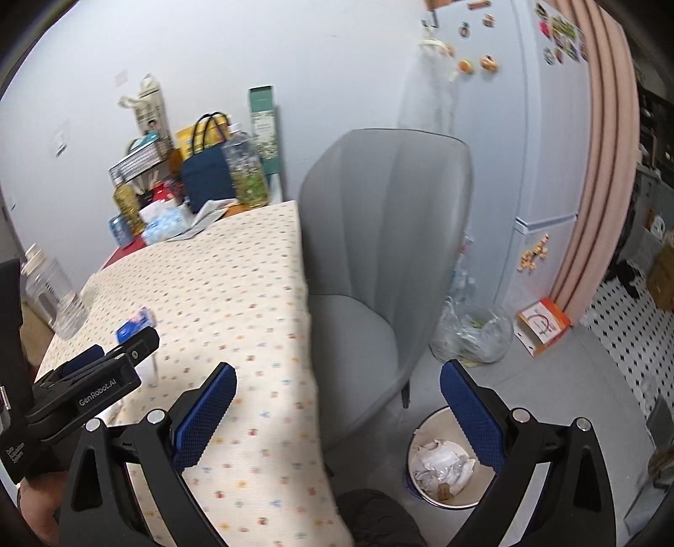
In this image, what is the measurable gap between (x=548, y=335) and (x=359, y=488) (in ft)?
3.315

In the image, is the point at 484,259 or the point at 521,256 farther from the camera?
the point at 484,259

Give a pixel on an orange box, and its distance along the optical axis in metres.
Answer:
(544,320), 0.928 metres

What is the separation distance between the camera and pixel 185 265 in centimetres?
45.8

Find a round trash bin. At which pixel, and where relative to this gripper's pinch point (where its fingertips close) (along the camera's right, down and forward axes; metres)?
(442, 459), offset (0.290, 0.433, 0.426)

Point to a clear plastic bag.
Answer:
[472,333]

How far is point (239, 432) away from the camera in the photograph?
206 mm

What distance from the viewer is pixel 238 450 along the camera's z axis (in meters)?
0.191

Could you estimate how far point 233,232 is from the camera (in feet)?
1.728

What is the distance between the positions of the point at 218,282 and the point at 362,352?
1.219ft

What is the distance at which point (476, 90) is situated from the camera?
618 mm

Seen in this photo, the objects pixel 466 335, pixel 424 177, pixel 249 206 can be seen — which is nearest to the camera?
pixel 424 177

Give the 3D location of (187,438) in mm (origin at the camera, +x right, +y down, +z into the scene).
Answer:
(-48, 48, 63)

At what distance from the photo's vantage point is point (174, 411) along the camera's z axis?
0.069 m

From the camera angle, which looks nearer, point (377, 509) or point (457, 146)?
point (377, 509)

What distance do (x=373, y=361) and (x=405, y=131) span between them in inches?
21.36

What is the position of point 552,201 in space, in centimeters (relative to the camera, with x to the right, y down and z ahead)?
(77.0, -31.2, 64.7)

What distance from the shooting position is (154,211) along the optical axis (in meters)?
0.557

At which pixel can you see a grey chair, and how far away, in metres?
(379, 236), 0.607 metres

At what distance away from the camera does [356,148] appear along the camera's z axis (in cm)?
58.1

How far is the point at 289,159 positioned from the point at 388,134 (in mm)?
554
